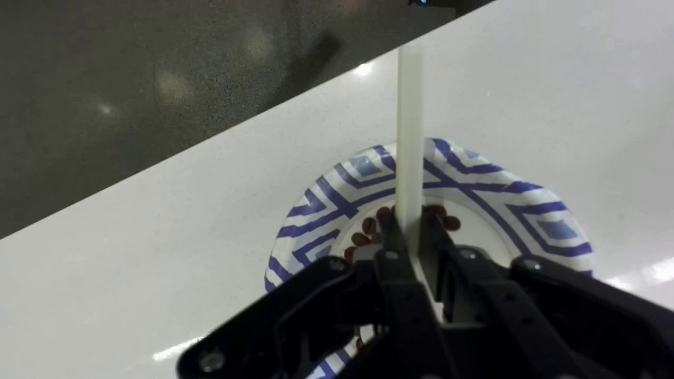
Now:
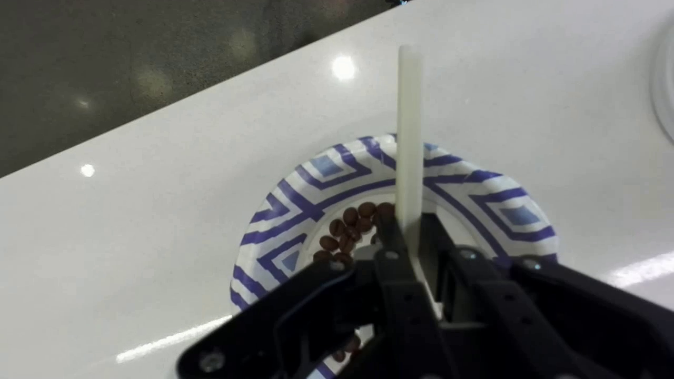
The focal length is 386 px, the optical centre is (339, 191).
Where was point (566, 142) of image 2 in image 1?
[629, 159]
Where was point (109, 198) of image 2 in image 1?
[166, 227]
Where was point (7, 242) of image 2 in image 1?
[71, 272]
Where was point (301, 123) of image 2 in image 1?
[352, 148]
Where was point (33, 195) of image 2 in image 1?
[94, 226]
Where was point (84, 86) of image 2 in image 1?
[110, 97]
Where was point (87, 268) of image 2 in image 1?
[148, 295]
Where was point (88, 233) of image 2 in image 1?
[148, 262]
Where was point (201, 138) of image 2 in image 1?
[253, 166]
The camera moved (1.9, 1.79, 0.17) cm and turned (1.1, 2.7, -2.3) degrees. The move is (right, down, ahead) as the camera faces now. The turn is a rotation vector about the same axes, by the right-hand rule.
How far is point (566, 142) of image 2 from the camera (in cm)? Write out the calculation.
In image 1: (629, 159)
Lens distortion: small
Corrected for the turn = (629, 159) rotated by (-1.1, -2.7, 2.3) degrees = (602, 178)
Shift in x = 602 − 566 = 36 px
Pixels from centre = 602 − 339 = 263 px
Depth = (focal length × move right − pixels from centre × move ahead) ÷ shift = (386 × 1.9 − 263 × 0.17) ÷ 36 = (733.4 − 44.71) ÷ 36 = 688.69 ÷ 36 = 19.1 cm
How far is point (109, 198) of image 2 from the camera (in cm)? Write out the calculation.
In image 1: (166, 227)
Lens distortion: small
Corrected for the turn = (166, 227) rotated by (-1.1, -2.7, 2.3) degrees = (142, 228)
Shift in x = 142 − 109 = 33 px
Pixels from centre = 142 − 339 = -197 px
Depth = (focal length × move right − pixels from centre × move ahead) ÷ shift = (386 × 1.9 − (-197) × 0.17) ÷ 33 = (733.4 − (-33.49)) ÷ 33 = 766.89 ÷ 33 = 23.2 cm
